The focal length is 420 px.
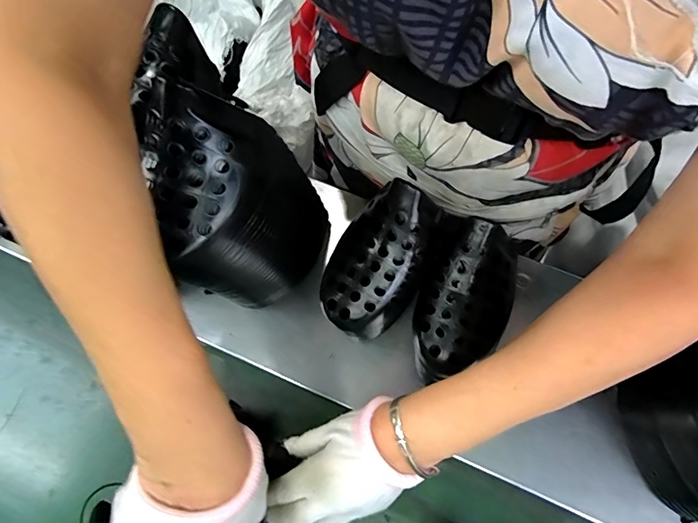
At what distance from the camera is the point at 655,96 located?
17.3 centimetres

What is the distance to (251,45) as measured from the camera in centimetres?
89.6

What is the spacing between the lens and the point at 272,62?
0.86 meters

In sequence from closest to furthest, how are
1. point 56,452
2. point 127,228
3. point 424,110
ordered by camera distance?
1. point 127,228
2. point 424,110
3. point 56,452

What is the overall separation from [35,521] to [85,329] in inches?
14.58

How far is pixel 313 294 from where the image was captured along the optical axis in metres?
0.50

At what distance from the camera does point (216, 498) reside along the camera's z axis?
24.7 cm

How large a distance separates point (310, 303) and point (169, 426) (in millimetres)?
286

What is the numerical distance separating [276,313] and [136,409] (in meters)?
0.27

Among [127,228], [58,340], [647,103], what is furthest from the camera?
[58,340]

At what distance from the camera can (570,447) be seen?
1.342ft

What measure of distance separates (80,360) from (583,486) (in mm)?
549

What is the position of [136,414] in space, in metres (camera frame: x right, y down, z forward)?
(-0.107, 0.078, 0.226)

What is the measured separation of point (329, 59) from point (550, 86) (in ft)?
0.76

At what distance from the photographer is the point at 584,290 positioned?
26.3cm

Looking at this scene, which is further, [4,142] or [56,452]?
[56,452]

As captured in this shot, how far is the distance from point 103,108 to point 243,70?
764 mm

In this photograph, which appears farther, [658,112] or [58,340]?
[58,340]

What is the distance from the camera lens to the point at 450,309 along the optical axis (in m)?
0.34

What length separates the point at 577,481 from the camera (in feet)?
1.30

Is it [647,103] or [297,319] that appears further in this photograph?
[297,319]

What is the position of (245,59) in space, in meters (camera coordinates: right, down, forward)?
(-0.211, -0.420, 0.901)

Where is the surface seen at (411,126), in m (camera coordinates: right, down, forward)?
(0.049, -0.103, 0.320)
